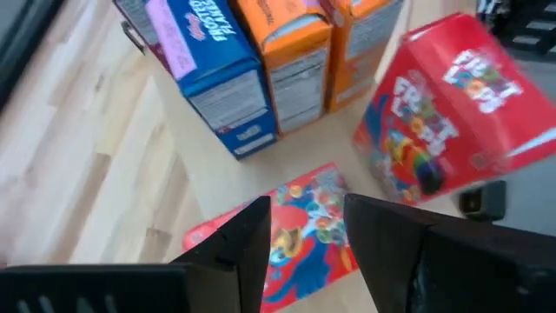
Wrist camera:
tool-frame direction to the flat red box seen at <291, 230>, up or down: down
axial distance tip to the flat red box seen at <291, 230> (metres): 0.08
